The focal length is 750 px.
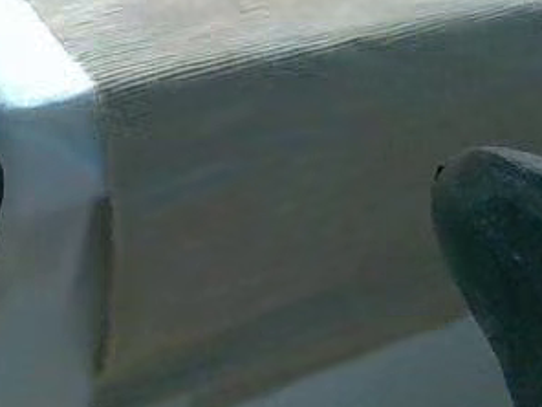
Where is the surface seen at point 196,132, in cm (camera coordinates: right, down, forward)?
(-2.0, -1.9, 19.8)

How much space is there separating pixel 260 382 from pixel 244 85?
156 millimetres

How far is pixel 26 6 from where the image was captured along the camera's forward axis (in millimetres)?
203

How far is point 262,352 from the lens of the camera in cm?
29.9

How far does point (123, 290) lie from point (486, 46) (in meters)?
0.138

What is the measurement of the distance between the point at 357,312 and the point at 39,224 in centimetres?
16.1

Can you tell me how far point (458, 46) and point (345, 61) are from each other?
1.80 inches

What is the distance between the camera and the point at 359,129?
236 mm

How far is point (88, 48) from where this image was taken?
7.42 inches

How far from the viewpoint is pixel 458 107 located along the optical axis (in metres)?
0.258

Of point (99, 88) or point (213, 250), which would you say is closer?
point (99, 88)

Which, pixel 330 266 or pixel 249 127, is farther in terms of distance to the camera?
pixel 330 266

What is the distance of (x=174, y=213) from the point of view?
0.215m

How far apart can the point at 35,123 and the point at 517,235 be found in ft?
0.389

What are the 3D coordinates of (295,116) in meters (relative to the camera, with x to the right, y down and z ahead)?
(0.007, -0.025, 0.215)

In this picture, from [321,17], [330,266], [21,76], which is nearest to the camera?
[21,76]

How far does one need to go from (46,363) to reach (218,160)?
0.089 metres

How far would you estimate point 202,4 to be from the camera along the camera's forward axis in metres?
0.219

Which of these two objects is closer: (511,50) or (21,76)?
(21,76)

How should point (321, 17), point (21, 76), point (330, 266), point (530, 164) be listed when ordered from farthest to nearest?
1. point (330, 266)
2. point (321, 17)
3. point (21, 76)
4. point (530, 164)

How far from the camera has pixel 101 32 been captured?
197 millimetres

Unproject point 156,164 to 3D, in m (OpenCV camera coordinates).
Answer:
(-0.031, -0.010, 0.197)

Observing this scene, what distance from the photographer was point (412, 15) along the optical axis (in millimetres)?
231
